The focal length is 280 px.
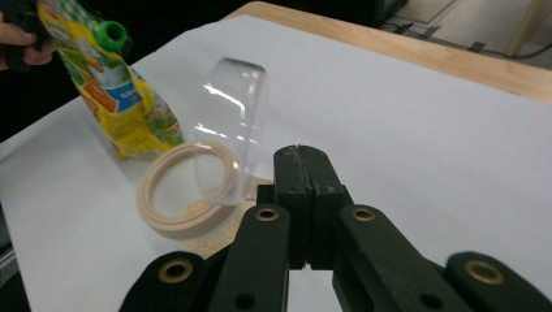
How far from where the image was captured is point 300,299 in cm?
22.8

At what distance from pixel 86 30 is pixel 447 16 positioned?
189.2 cm

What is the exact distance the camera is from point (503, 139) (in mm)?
277

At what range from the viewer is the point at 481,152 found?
0.273 meters

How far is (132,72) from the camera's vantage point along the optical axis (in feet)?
0.852

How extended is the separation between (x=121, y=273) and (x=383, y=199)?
26.3 centimetres

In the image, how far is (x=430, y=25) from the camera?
5.129 ft

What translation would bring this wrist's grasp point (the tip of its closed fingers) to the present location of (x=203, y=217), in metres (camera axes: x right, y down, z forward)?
(-0.056, 0.035, 0.075)

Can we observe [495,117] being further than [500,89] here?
No

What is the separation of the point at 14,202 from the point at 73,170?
79 millimetres

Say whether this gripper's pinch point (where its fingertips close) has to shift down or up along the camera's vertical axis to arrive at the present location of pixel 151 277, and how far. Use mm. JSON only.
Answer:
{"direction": "down", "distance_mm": 17}

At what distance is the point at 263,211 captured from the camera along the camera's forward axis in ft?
0.243

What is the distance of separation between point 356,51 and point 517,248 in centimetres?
31.3

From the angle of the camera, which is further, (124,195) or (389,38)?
(389,38)

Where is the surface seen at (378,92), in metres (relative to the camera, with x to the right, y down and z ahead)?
(0.129, -0.079, 0.356)

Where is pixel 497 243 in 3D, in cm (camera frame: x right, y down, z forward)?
(17.6, 7.0, 22.1)

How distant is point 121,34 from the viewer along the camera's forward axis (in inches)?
9.29

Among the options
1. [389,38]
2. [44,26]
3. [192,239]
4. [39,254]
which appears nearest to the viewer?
[192,239]

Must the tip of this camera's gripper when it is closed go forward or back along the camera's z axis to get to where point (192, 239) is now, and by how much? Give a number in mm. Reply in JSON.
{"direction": "forward", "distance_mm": 96}

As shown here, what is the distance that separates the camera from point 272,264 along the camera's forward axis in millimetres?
56

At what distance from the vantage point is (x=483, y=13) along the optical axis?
5.010 ft

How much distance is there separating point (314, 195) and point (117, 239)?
0.970 ft

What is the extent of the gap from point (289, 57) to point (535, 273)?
380mm

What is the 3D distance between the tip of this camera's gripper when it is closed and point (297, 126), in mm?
241

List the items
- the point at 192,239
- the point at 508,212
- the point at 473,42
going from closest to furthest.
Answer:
the point at 192,239
the point at 508,212
the point at 473,42

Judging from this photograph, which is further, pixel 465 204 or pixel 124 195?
pixel 124 195

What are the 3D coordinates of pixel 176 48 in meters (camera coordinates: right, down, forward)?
(-0.192, -0.208, 0.547)
